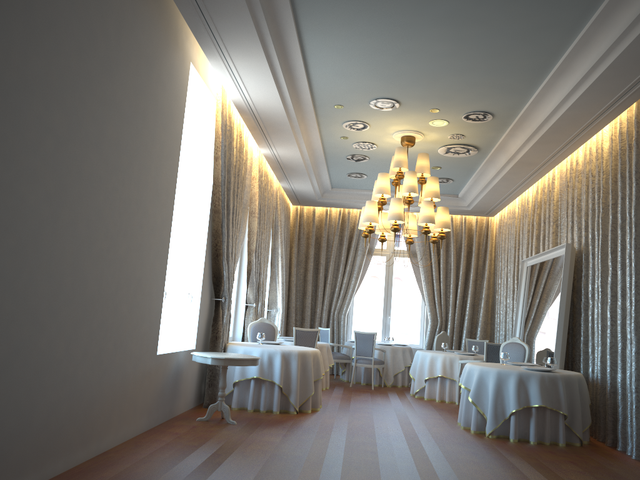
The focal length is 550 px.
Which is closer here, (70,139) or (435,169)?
(70,139)

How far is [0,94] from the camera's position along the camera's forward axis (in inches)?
124

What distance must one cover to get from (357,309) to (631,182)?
46.2 feet

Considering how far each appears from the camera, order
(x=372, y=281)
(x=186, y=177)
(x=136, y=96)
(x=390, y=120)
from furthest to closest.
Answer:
(x=372, y=281) > (x=390, y=120) > (x=186, y=177) > (x=136, y=96)

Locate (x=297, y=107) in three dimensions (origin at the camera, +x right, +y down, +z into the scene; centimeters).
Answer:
(-32, -189, 787)

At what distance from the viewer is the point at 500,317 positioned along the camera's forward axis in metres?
12.4

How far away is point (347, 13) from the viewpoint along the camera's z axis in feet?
18.3

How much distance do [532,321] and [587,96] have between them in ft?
13.7

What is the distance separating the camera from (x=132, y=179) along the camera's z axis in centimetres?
498

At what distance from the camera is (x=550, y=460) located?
5752 millimetres

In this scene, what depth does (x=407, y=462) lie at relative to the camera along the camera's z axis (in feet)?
17.0

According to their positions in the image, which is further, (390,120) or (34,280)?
(390,120)

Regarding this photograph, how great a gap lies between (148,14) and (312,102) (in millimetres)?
3181

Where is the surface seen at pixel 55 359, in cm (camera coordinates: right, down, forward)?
(-186, 84, 390)

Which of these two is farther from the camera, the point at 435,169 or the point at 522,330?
the point at 435,169

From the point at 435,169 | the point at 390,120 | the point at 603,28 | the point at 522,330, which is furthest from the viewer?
the point at 435,169

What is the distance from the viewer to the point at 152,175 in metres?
5.42

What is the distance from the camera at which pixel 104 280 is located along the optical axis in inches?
180

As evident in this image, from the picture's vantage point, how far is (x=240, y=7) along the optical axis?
5.14m

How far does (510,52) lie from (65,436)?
567cm

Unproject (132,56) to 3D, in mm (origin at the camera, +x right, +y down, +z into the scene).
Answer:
(-1628, -1595, 4820)

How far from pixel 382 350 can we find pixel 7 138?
8943 millimetres

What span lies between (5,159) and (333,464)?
11.7ft
